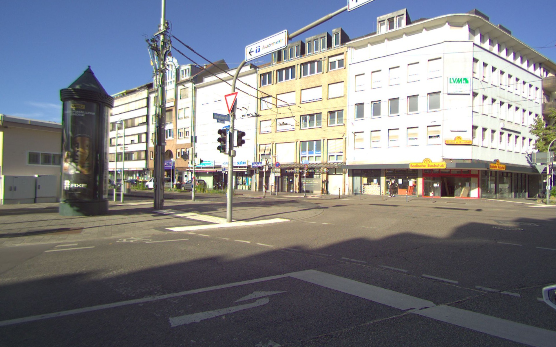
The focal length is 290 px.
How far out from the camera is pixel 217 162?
44106mm

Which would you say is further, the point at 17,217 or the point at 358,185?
the point at 358,185

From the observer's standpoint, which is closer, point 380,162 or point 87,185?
point 87,185

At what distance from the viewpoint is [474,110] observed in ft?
89.5

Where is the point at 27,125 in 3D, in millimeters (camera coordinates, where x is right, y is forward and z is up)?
(-12511, 14095, 2406)

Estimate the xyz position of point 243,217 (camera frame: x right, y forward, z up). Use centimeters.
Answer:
(-131, 1019, -146)

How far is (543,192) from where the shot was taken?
2897cm

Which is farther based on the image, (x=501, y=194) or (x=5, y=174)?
(x=501, y=194)

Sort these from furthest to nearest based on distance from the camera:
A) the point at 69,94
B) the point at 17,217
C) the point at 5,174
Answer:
the point at 5,174, the point at 69,94, the point at 17,217

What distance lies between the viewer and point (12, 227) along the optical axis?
24.4 ft

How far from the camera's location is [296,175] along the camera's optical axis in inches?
1404

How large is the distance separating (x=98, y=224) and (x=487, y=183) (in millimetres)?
33229

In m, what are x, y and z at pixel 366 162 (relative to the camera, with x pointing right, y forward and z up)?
(8.75, 28.82, 1.25)

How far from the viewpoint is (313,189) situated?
3596 cm

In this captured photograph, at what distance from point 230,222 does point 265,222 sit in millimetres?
1126

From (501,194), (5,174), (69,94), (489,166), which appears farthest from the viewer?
(501,194)

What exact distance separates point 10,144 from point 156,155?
7427 mm

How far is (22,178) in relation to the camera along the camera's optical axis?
1372 cm

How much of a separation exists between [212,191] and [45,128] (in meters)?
13.9

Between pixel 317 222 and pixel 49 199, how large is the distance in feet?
44.6

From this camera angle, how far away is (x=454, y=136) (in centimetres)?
2627

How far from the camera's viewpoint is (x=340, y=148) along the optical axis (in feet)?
106

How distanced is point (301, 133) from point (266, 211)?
2443cm
